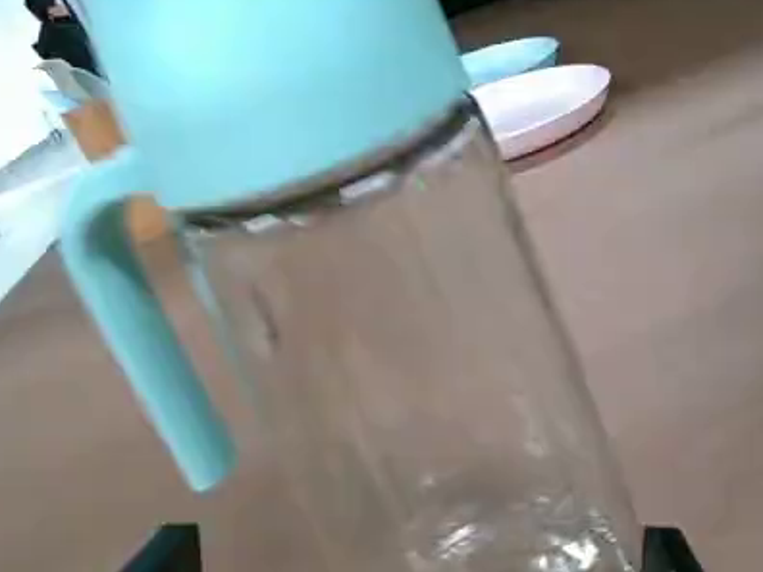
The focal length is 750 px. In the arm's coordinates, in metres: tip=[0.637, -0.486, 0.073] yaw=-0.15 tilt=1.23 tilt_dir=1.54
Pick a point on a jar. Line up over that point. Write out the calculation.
Jar: at (422, 457)
Where the gripper would land: (426, 535)
Offset right in the image ~ 0.006 m
Offset up in the image ~ 0.003 m
Image right, in the arm's axes = (cos(yaw), sin(yaw)) = (cos(-0.15), sin(-0.15)) = (0.989, -0.149)
Image up, in the arm's axes = (-sin(yaw), cos(yaw)) = (0.149, 0.989)
Move = offset right * image right + offset up * image up = 0.006 * (0.989, -0.149) + 0.003 * (0.149, 0.989) = (0.006, 0.002) m
Target = tip + move = (0.637, -0.486) + (0.006, 0.002) = (0.643, -0.484) m
Distance to move = sqrt(0.006**2 + 0.002**2) = 0.006 m
Already lined up (within 0.02 m)? 0.006 < 0.02, so yes
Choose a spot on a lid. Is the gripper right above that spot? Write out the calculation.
Lid: at (263, 14)
Where the gripper would land: (426, 535)
Offset right in the image ~ 0.010 m (measured in the arm's xy plane; from this camera angle, the point appears left of the landing spot)
Offset up in the image ~ 0.012 m
Image right, in the arm's axes = (cos(yaw), sin(yaw)) = (cos(-0.15), sin(-0.15)) = (0.989, -0.149)
Image up, in the arm's axes = (-sin(yaw), cos(yaw)) = (0.149, 0.989)
Move = offset right * image right + offset up * image up = 0.010 * (0.989, -0.149) + 0.012 * (0.149, 0.989) = (0.012, 0.010) m
Target = tip + move = (0.637, -0.486) + (0.012, 0.010) = (0.649, -0.476) m
Distance to move = sqrt(0.012**2 + 0.010**2) = 0.016 m
Lined up (within 0.02 m)? 0.016 < 0.02, so yes
